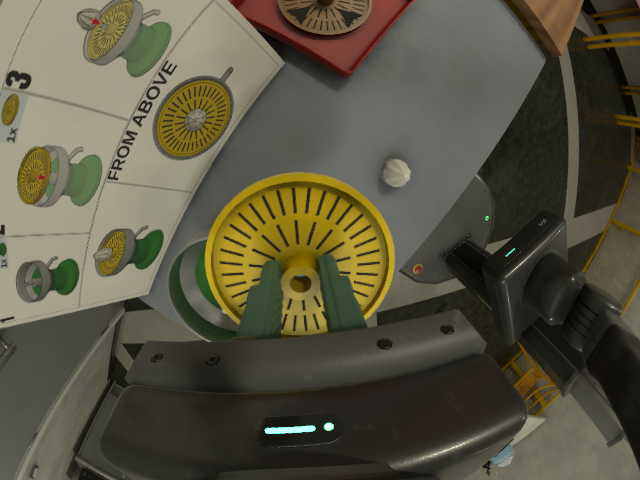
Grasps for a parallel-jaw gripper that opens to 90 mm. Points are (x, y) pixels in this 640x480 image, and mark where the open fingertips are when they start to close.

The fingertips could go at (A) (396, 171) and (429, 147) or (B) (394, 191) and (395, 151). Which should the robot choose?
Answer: B

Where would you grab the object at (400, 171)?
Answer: [[374, 174], [412, 169]]

